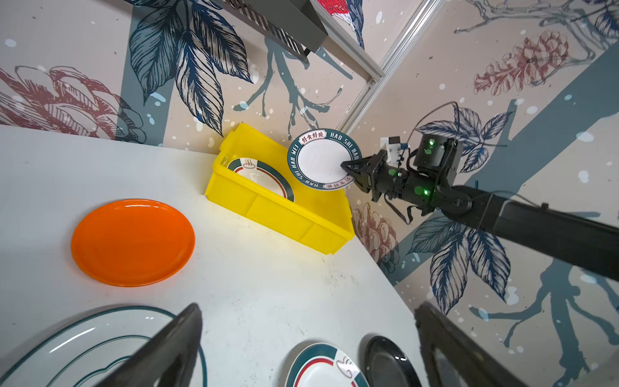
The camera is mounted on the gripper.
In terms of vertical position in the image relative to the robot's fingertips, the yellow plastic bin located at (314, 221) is further up.
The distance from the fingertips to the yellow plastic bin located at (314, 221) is 0.42 meters.
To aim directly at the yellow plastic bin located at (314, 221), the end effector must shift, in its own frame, down.
